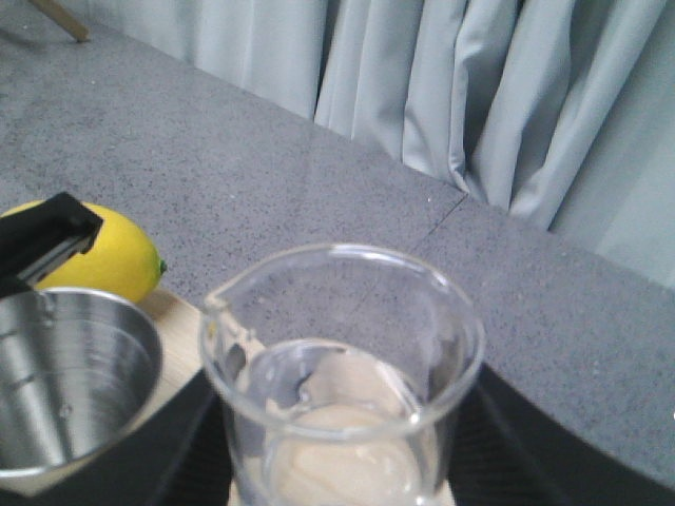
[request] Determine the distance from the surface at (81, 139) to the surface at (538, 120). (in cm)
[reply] Approx. 40.9cm.
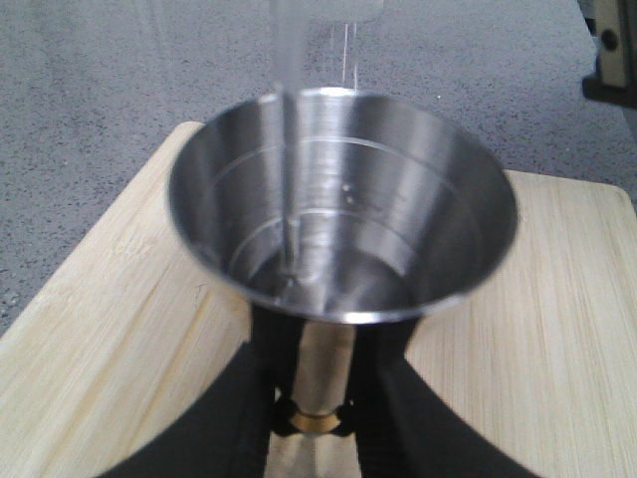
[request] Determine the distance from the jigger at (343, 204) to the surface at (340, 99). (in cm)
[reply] Approx. 2.0cm.
